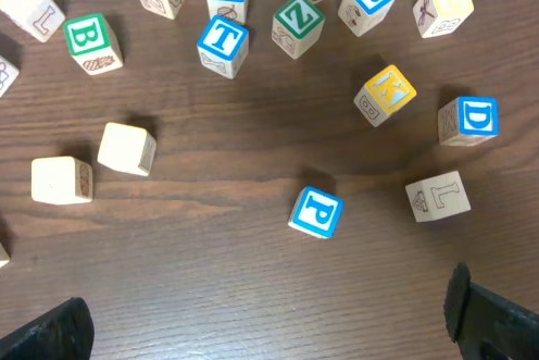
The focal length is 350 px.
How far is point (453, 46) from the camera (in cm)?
30.8
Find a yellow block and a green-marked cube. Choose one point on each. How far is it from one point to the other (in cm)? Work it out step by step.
Yellow block: at (390, 88), depth ~ 26.7 cm
Green-marked cube: at (90, 38), depth ~ 26.2 cm
Offset across the image ~ 22.9 cm
Depth offset = 26.7 - 26.2 = 0.5 cm
Total distance = sqrt(offset across the image**2 + depth offset**2) = sqrt(22.9**2 + 0.5**2) = 22.9 cm
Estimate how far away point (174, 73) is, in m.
0.29
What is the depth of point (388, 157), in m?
0.29
